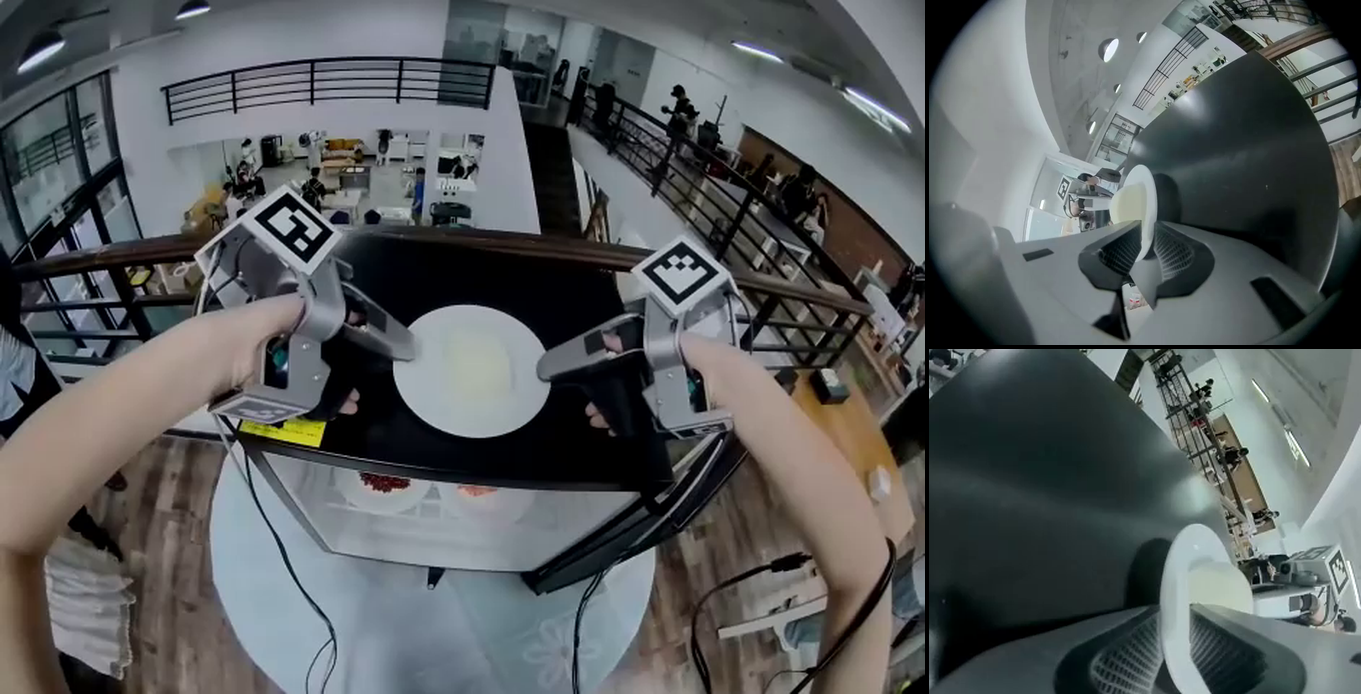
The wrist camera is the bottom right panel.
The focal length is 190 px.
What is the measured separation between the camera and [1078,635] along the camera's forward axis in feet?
0.26

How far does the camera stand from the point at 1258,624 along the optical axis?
71 mm

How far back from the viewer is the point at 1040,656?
0.06 meters

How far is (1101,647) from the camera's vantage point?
7.1 cm

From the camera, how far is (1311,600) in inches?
6.91

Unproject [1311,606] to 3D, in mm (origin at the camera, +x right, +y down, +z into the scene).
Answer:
(212, 115, 175)

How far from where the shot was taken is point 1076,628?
0.282 ft

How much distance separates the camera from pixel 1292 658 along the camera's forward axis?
4.3 cm

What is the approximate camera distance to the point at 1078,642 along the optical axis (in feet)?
0.24

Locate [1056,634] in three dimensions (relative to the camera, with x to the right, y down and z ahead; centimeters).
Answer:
(-4.2, 5.3, 7.8)

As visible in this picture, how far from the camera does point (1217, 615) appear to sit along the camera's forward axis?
9.1 centimetres

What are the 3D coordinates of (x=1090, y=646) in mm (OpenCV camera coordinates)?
(-25, 53, 71)
